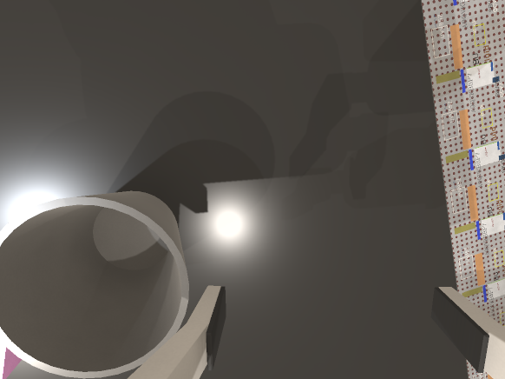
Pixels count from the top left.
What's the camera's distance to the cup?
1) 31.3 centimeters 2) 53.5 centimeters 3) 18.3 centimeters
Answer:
3) 18.3 centimeters
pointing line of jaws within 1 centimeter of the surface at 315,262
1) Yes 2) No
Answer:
2) No
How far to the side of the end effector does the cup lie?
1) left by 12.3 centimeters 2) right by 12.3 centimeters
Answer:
1) left by 12.3 centimeters
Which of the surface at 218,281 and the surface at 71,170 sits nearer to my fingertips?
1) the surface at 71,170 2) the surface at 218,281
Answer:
2) the surface at 218,281
